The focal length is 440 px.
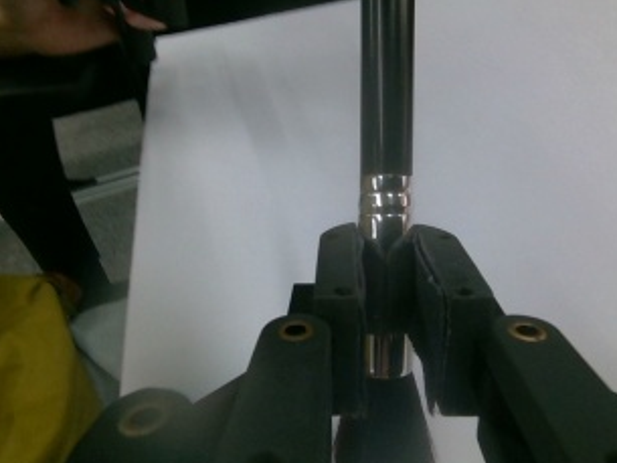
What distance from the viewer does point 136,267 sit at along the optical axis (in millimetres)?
289

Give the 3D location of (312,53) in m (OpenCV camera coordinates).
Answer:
(0.005, -0.169, 0.419)

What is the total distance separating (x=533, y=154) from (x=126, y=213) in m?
1.289

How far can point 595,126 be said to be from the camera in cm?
29.3

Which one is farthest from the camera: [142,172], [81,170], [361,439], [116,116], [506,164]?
[116,116]

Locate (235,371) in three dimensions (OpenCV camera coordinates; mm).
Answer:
(-37, 72, 231)

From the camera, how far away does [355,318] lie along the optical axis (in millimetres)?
68

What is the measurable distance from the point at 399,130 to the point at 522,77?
321 mm

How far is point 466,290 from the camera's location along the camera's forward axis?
71 mm

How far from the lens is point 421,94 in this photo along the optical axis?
0.351m

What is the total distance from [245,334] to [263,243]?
62 mm

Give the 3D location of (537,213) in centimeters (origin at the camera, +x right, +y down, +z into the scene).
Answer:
(14.0, -1.1, 25.7)

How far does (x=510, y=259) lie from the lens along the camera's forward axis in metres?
0.241

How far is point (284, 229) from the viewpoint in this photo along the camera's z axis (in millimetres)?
287

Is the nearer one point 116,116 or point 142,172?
point 142,172

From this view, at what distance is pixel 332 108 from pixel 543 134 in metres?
0.162

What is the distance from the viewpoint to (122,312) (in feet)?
1.230

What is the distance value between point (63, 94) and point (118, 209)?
3.590 feet

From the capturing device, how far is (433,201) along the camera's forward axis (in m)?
0.278

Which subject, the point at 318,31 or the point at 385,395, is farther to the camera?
the point at 318,31

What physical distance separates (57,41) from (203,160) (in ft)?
0.415

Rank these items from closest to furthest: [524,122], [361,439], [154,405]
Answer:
1. [154,405]
2. [361,439]
3. [524,122]

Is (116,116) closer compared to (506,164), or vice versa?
(506,164)
